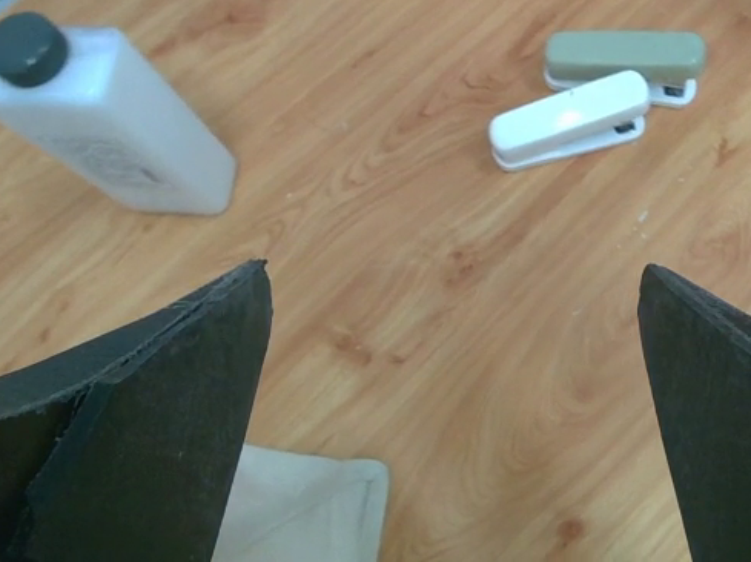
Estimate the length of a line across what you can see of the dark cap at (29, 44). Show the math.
True span ≈ 3.3 cm
Endpoints: (0, 74), (51, 23)
Apparent span = √((51 − 0)² + (74 − 23)²) = 72 px
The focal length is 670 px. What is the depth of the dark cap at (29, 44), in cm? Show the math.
Distance = focal length × true span / apparent span = 670 × 3.3 / 72 = 30.7 cm
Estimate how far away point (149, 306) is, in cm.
44.5
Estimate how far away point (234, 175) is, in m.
0.475
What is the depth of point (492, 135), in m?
0.434
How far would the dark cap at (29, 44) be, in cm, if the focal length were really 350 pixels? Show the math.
Distance = focal length × true span / apparent span = 350 × 3.3 / 72 = 16.0 cm
